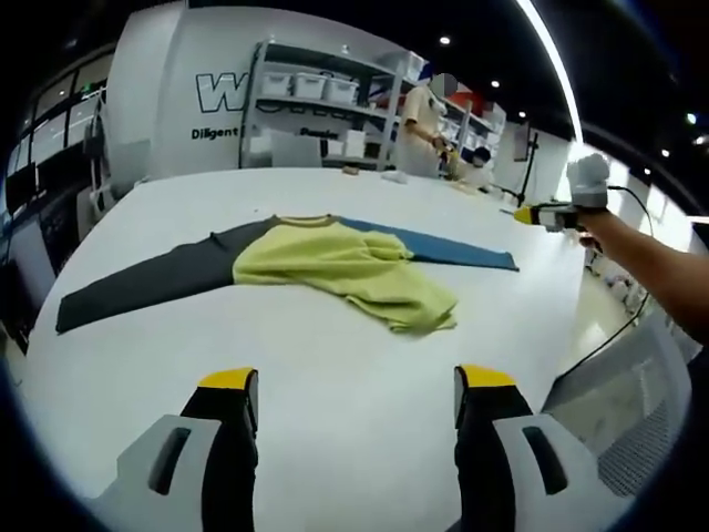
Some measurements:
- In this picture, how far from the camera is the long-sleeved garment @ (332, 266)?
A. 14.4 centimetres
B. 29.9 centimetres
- B. 29.9 centimetres
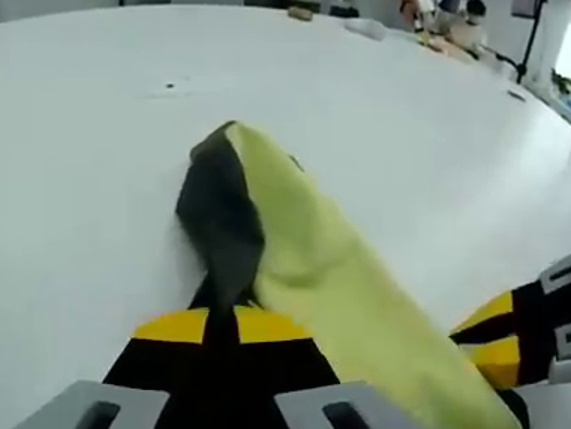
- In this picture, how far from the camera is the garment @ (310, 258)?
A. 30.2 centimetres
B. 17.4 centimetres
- B. 17.4 centimetres
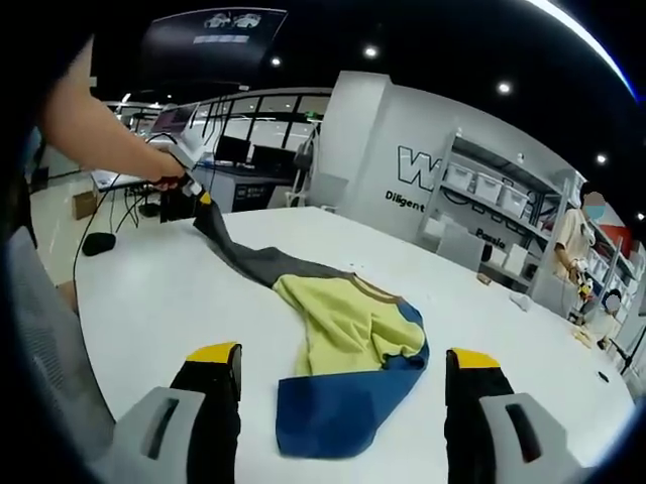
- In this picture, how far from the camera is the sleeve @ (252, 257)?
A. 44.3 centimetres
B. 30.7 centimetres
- A. 44.3 centimetres
